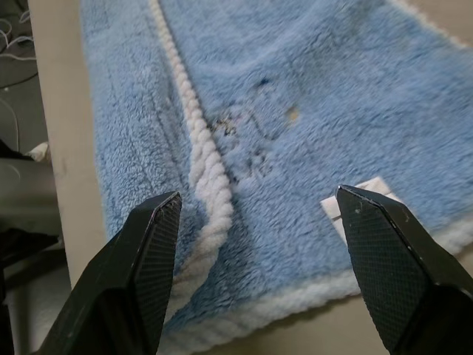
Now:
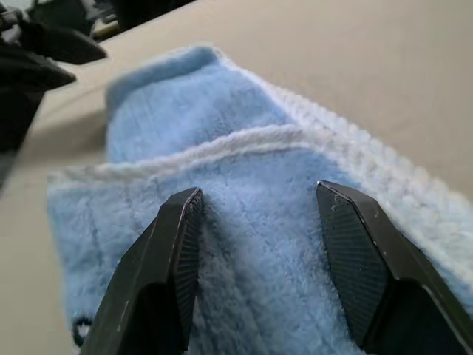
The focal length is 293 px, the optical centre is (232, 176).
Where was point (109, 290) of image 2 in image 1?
on the gripper
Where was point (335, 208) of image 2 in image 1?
on the gripper
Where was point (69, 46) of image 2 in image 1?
out of view
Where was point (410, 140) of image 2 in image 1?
out of view
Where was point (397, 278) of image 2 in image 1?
on the gripper
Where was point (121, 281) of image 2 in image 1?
on the gripper
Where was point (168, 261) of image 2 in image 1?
on the gripper
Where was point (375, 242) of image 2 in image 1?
on the gripper
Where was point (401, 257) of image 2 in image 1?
on the gripper
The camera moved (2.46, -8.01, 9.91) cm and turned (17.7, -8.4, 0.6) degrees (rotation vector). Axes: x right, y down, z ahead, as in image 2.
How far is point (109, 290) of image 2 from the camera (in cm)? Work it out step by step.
In image 1: it moves with the camera, so can't triangulate
Estimated depth ≈ 6.2 cm
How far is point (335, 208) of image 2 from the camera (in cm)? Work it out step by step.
In image 1: it moves with the camera, so can't triangulate
Estimated depth ≈ 8.2 cm
